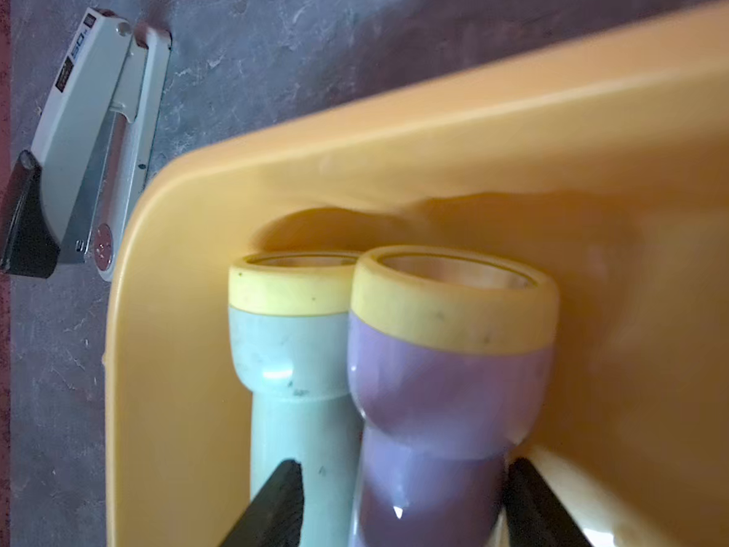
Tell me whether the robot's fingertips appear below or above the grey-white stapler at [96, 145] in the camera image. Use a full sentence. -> In the camera image, the robot's fingertips are below the grey-white stapler at [96, 145].
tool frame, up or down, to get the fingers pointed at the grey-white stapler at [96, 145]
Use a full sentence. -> In the tool frame, the vertical direction toward the grey-white stapler at [96, 145] is up.
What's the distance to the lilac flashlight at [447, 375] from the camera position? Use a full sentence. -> The lilac flashlight at [447, 375] sits 7.1 centimeters from the camera.
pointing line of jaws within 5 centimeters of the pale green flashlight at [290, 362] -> yes
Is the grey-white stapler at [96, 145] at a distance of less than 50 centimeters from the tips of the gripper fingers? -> yes
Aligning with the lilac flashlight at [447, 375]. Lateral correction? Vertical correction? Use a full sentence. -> Aligning the claw with the lilac flashlight at [447, 375] in the tool frame takes 0.8 centimeters to the right and 3.9 centimeters up.
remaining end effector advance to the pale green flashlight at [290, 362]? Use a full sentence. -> Measured along the approach axis, the fingertips are short of the pale green flashlight at [290, 362] by 1.4 centimeters.
